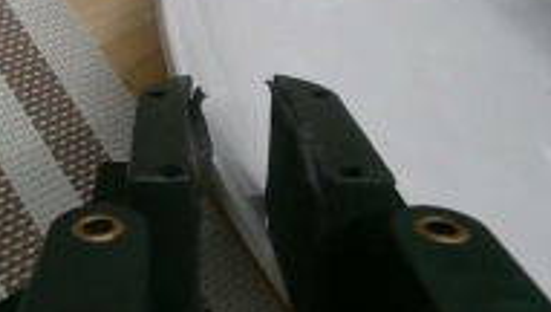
Q1. Which is nearer to us in this shot, the surface at (128, 252) or the surface at (93, 62)?
(A) the surface at (128, 252)
(B) the surface at (93, 62)
A1. (A) the surface at (128, 252)

Q2. Depth to the surface at (454, 70), please.
(A) 4 inches
(B) 2 inches
(C) 8 inches
A2. (C) 8 inches

Q3. Work out how far the surface at (411, 241) is from the camera's viewpoint.
(A) 3 inches
(B) 1 inch
A3. (A) 3 inches

